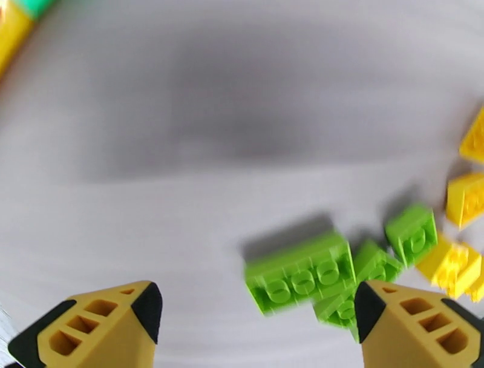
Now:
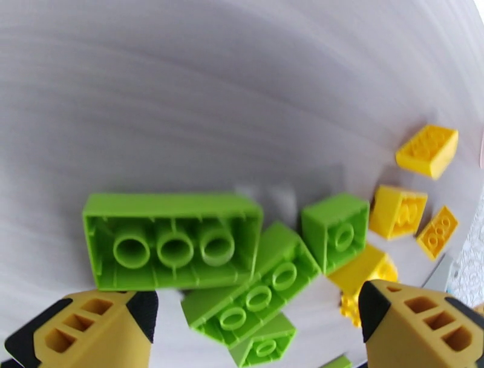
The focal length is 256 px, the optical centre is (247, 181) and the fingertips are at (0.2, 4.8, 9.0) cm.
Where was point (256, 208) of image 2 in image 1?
[345, 244]
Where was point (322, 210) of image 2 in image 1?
[396, 226]
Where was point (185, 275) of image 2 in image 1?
[314, 294]
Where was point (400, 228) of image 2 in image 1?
[470, 213]
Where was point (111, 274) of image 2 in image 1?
[270, 309]
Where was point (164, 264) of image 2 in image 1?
[300, 294]
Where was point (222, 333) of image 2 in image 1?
[342, 321]
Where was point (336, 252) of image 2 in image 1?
[412, 252]
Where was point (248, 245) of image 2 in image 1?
[347, 265]
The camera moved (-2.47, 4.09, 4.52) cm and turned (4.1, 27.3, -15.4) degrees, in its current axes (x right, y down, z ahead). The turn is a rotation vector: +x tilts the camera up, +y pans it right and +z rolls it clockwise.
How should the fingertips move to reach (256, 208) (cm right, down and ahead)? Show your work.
Same point in image 1: (345, 244)
Lens distortion: too large to triangulate
Depth by eye: about 9.2 cm
Right of the camera = (x - centre x) * depth / focal length = (256 - 247) * 9.2 / 256 = 0.3 cm
Down from the camera = (y - centre y) * depth / focal length = (208 - 181) * 9.2 / 256 = 1.0 cm
Offset = (right, down, depth) - fingertips = (0.3, 1.0, 9.2) - (0.2, 4.8, 9.0) = (0.1, -3.8, 0.2) cm
Would the fingertips close on that exact spot? no
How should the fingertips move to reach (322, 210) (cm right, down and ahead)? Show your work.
Same point in image 1: (396, 226)
Lens distortion: too large to triangulate
Depth by eye: about 12.6 cm
Right of the camera = (x - centre x) * depth / focal length = (322 - 247) * 12.6 / 256 = 3.7 cm
Down from the camera = (y - centre y) * depth / focal length = (210 - 181) * 12.6 / 256 = 1.4 cm
Offset = (right, down, depth) - fingertips = (3.7, 1.4, 12.6) - (0.2, 4.8, 9.0) = (3.5, -3.4, 3.6) cm
Would the fingertips close on that exact spot? no
